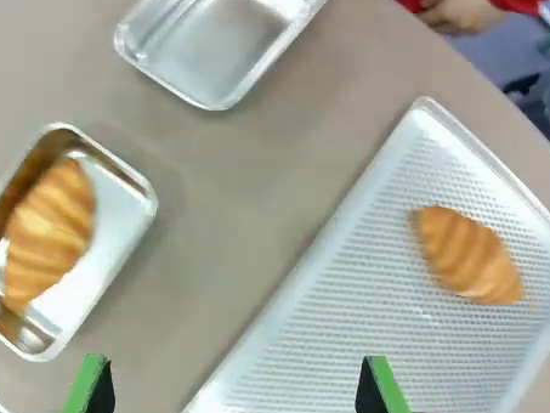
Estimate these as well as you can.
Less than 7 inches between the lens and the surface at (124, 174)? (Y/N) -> N.
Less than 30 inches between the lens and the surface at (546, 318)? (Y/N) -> Y.
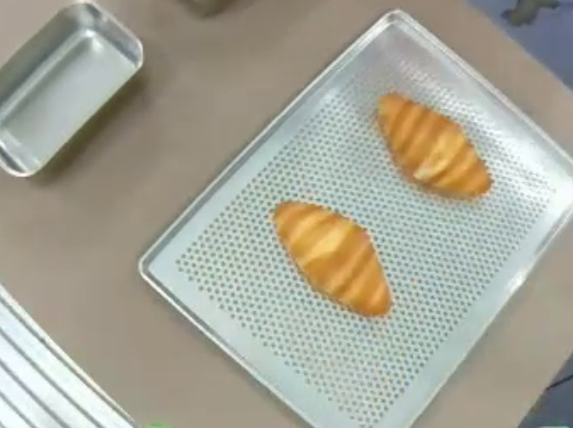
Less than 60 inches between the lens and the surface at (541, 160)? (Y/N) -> Y.
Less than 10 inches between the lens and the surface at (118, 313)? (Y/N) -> N.
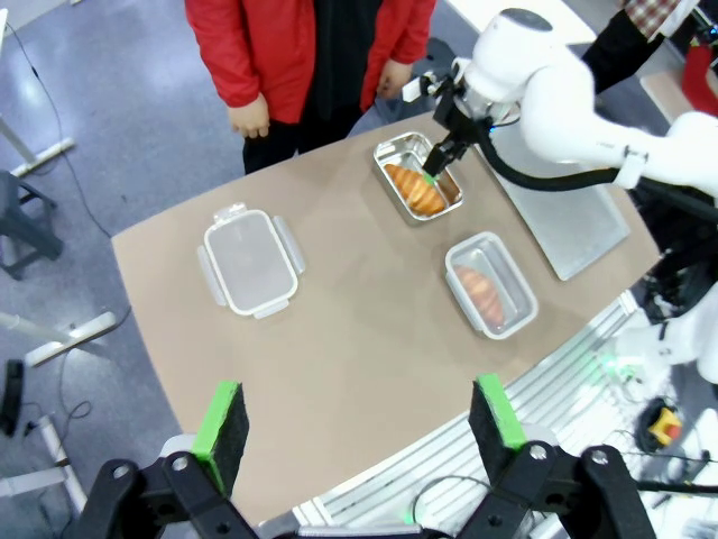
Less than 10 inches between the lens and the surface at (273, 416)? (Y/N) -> N.
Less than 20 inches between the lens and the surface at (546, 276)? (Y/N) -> N.
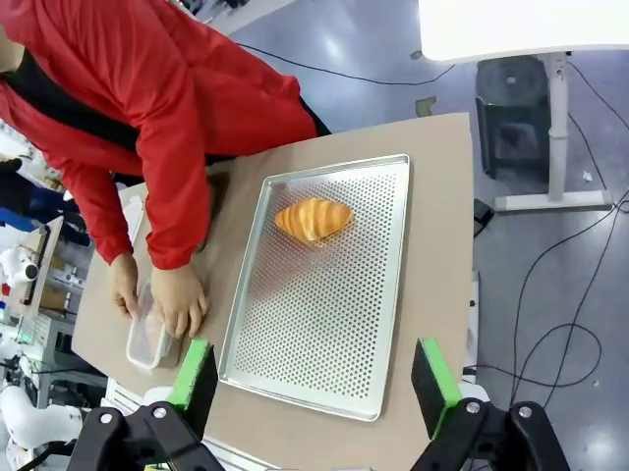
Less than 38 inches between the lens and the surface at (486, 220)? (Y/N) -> N.
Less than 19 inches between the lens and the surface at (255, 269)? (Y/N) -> N.
